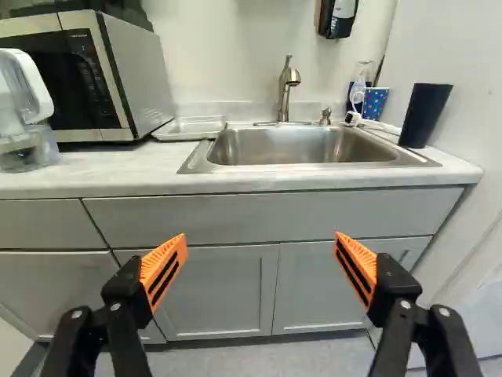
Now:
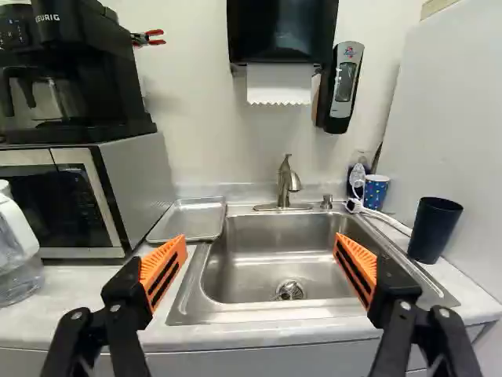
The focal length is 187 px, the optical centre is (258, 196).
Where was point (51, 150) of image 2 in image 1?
[59, 13]
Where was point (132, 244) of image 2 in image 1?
[139, 133]
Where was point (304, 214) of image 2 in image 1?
[303, 129]
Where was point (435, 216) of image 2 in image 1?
[427, 95]
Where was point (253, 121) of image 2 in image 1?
[253, 26]
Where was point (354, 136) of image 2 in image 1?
[357, 50]
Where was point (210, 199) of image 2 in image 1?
[210, 117]
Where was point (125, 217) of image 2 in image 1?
[130, 101]
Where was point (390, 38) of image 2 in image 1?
out of view
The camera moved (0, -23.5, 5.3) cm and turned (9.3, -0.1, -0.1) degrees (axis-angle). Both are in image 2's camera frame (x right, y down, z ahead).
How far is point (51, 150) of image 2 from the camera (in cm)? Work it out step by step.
Same point in image 1: (59, 13)
Lens distortion: too large to triangulate
Estimated depth ~ 38.2 cm
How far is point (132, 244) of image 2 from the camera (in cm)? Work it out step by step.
Same point in image 1: (139, 133)
Lens distortion: small
With the camera's turn undone = (139, 133) rotated by (-9.3, 0.1, 0.1) degrees = (144, 165)
Parallax in y = 165 - 244 = -79 px
Pixels from centre = 165 - 196 = -31 px
Depth = (focal length * move down - pixels from centre * move ahead) / parallax = (187 * (-23.5) - (-31) * 5.3) / (-79) = (-4394.5 - (-164.3)) / (-79) = -4230.2 / (-79) = 53.5 cm
